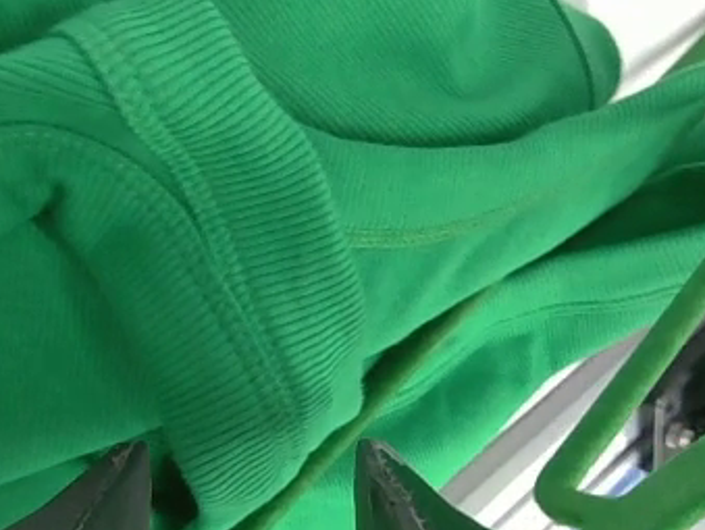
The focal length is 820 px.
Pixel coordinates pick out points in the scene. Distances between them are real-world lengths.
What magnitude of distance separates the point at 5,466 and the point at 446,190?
4.31 inches

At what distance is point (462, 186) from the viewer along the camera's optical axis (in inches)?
7.43

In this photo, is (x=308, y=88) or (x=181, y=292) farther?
(x=308, y=88)

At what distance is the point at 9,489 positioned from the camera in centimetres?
14.1

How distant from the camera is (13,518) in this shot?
0.142 meters

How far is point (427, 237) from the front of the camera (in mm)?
187

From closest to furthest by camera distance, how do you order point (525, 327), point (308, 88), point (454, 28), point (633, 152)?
1. point (308, 88)
2. point (454, 28)
3. point (633, 152)
4. point (525, 327)

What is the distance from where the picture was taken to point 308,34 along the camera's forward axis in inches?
6.78

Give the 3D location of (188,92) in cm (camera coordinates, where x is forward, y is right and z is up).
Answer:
(13.1, -2.6, 2.7)

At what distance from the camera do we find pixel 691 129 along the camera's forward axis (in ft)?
0.742

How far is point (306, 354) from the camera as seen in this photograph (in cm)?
14.7

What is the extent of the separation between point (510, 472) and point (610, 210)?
13.6cm

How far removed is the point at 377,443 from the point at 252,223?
0.146 ft

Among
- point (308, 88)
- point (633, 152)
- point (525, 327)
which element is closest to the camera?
point (308, 88)

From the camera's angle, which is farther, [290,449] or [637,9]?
[637,9]

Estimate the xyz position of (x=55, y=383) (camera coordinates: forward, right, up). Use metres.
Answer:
(0.139, -0.053, -0.021)

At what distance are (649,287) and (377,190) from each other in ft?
0.332

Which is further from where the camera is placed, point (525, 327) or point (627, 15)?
point (627, 15)

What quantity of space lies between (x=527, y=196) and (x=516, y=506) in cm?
18.2

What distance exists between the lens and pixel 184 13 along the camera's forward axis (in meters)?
0.133

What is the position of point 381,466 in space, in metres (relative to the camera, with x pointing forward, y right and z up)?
(0.126, 0.004, -0.031)

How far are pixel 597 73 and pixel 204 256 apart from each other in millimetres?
132

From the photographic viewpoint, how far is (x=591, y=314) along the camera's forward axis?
24.7 centimetres
